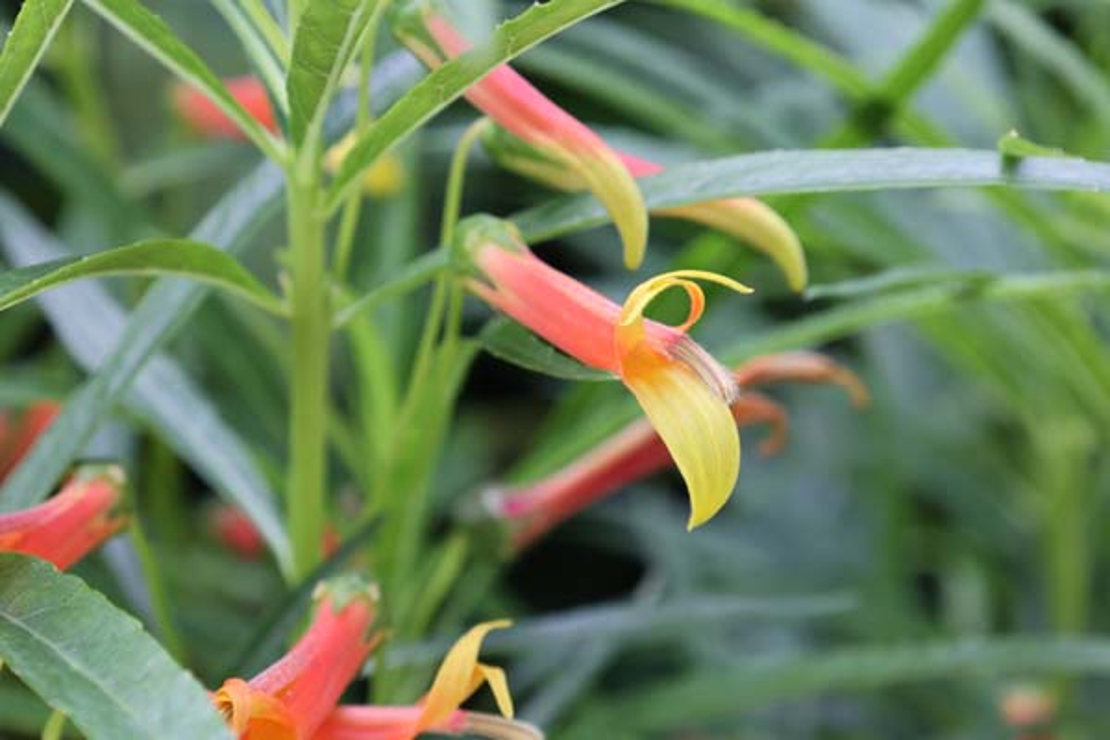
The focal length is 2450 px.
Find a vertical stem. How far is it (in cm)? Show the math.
Pixel: (306, 363)
Edges: (306, 574), (309, 148)
Size in pixels = sqrt((309 - 306)^2 + (574 - 148)^2) = 426 px
Actual size: about 4.0 cm
Depth = focal length * actual size / size in pixels = 2450 * 4.0 / 426 = 23.0 cm
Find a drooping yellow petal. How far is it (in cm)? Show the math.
Pixel: (683, 391)
Edges: (652, 278), (716, 511)
Size in pixels = sqrt((716 - 652)^2 + (511 - 278)^2) = 242 px
Actual size: about 1.9 cm
Depth = focal length * actual size / size in pixels = 2450 * 1.9 / 242 = 19.2 cm
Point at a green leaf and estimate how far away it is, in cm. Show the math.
Pixel: (533, 352)
Edges: (481, 330), (609, 380)
Size in pixels = sqrt((609 - 481)^2 + (380 - 330)^2) = 137 px
Actual size: about 1.2 cm
Depth = focal length * actual size / size in pixels = 2450 * 1.2 / 137 = 21.5 cm
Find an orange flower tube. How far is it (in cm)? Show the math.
Pixel: (652, 452)
Edges: (485, 515), (840, 367)
Size in pixels = sqrt((840 - 485)^2 + (515 - 367)^2) = 385 px
Actual size: about 4.3 cm
Depth = focal length * actual size / size in pixels = 2450 * 4.3 / 385 = 27.4 cm
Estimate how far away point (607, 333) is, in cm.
20.4
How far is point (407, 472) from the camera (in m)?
0.245
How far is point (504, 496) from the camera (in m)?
0.278
